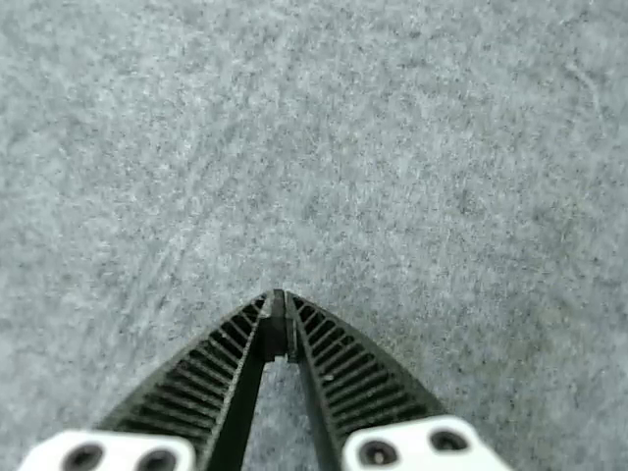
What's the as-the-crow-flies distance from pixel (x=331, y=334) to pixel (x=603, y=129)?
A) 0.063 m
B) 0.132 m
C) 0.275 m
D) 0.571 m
B)
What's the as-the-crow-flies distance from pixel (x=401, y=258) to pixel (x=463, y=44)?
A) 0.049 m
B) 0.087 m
B)
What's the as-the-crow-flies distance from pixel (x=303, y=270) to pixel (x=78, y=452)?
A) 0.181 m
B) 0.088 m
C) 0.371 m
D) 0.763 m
B)
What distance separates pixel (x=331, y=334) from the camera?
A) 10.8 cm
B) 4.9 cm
A)
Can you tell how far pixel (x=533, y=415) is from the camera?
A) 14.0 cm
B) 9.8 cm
A)
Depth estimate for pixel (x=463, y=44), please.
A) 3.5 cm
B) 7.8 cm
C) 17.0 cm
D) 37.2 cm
C)
